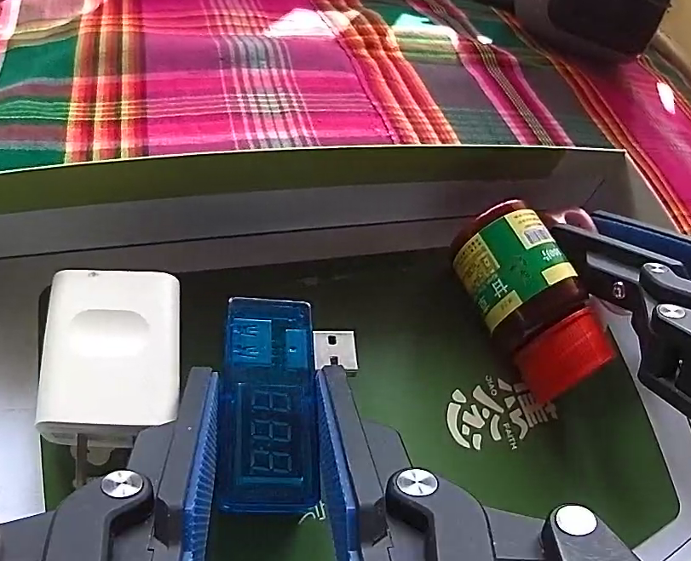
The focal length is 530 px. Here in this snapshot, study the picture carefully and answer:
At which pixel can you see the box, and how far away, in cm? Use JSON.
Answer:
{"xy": [266, 168], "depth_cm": 13.8}

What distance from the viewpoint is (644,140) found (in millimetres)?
279

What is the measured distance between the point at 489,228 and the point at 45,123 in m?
0.158

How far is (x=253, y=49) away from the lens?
0.725ft

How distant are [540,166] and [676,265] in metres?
0.061

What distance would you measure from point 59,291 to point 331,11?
0.732ft

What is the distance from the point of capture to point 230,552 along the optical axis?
0.358 feet

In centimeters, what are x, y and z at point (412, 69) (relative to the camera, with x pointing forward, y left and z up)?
(24.5, -3.6, 10.4)

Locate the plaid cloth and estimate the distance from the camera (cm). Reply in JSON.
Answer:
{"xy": [249, 70], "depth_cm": 21.0}

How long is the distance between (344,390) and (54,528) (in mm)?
64

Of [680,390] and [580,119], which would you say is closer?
[680,390]

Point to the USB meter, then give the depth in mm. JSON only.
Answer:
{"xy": [267, 402], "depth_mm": 115}

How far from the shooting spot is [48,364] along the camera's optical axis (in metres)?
0.102

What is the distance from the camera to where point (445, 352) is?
15.5 cm

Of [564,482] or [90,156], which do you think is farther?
[90,156]

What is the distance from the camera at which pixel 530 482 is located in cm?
13.9

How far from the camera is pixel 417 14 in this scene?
0.929 ft

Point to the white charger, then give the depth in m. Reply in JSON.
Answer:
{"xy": [108, 346], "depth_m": 0.107}

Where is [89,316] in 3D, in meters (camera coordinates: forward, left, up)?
(0.110, 0.058, -0.009)

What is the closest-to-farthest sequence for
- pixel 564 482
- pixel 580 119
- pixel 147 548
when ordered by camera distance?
1. pixel 147 548
2. pixel 564 482
3. pixel 580 119

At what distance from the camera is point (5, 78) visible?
174mm
